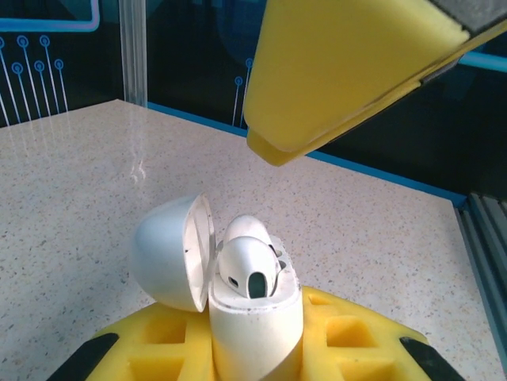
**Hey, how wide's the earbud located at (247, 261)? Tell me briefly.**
Approximately 13 millimetres.

